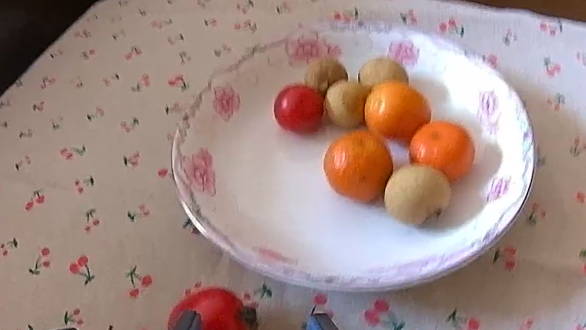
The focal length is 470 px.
Between the tan fruit near (418, 193) and the white floral plate near (253, 187), the more distant from the lens is the white floral plate.
The real width of the orange near (358, 161) is roughly 33 millimeters.
The distance from the camera to the orange near (358, 161) is 216 millimeters.
